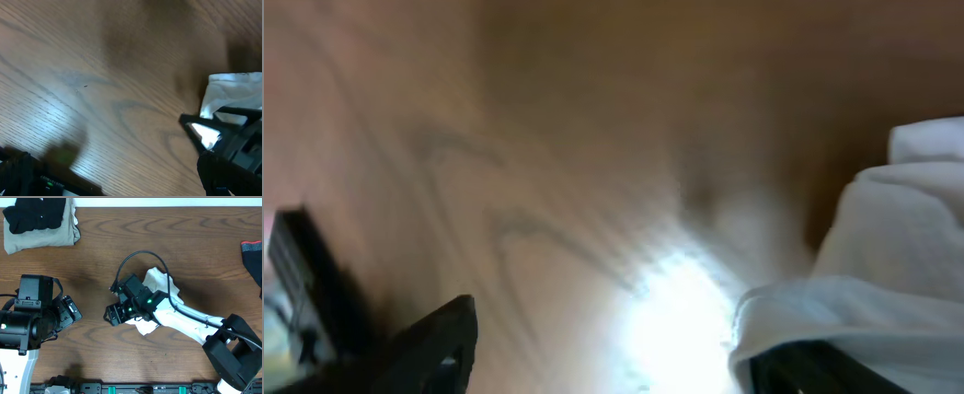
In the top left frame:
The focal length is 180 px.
1. The white shirt at 237,93 — depth? Reply in plain English.
About 32.4cm.
2. what is distance of the surface at 243,29 to the camera
Reply in plain English.
Around 34.7cm.
3. Work out how far the surface at 36,81 is from the camera's viewpoint. Reply in plain English.
Its depth is about 28.8cm.
4. Find the distance between the surface at 160,97 and the camera. Reply in plain English.
The depth is 33.7cm.
5. Please report the distance between the lens and the surface at 253,166. Reply in plain English.
Roughly 19.9cm from the viewpoint.
6. What's the distance to the surface at 27,41 from the camera position? Reply in plain English.
27.6cm, roughly.
7. What distance is the surface at 131,21 from the camera at? Reply in plain English.
30.4cm.
8. At what distance from the camera does the surface at 240,21 appear? Reply in plain English.
I'd estimate 34.3cm.
